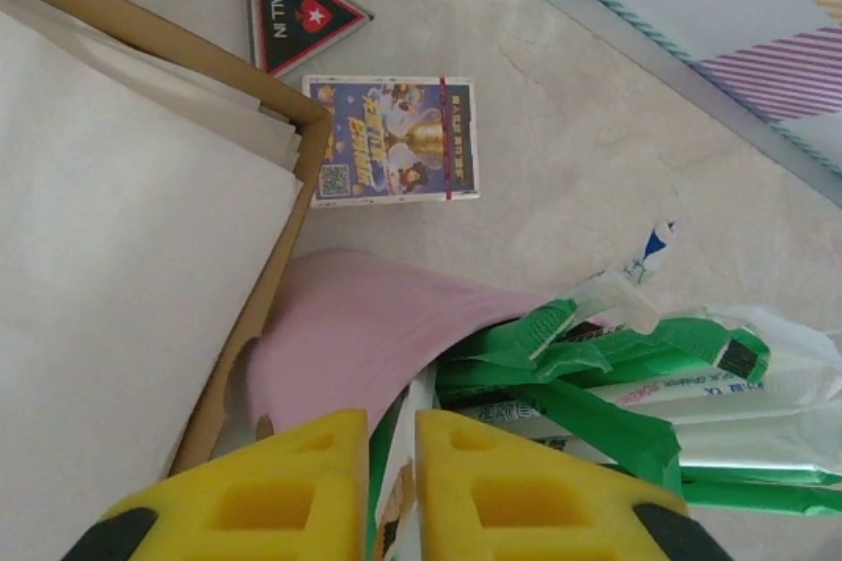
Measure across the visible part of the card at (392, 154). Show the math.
Real span ≈ 5.8 cm
Edge pixels: (388, 78), (395, 202)
Apparent span = √((395 − 388)² + (202 − 78)²) = 124 px
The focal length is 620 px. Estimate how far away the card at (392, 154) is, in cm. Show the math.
Depth = focal length × real span ÷ apparent span = 620 × 5.8 ÷ 124 = 29.0 cm
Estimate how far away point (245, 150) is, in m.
0.248
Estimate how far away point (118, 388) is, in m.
0.235
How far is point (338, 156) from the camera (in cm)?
28.1
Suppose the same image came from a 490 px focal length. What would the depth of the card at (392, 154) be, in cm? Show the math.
Depth = focal length × real span ÷ apparent span = 490 × 5.8 ÷ 124 = 22.9 cm
